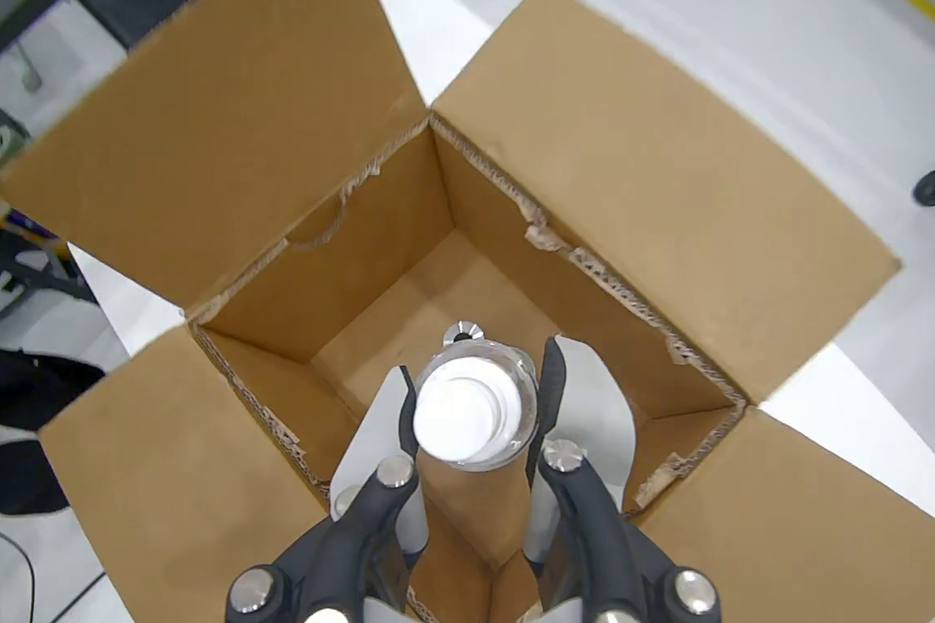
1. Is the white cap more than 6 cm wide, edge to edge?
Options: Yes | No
No
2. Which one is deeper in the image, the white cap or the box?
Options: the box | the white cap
the box
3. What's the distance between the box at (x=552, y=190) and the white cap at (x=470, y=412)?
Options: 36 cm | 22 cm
22 cm
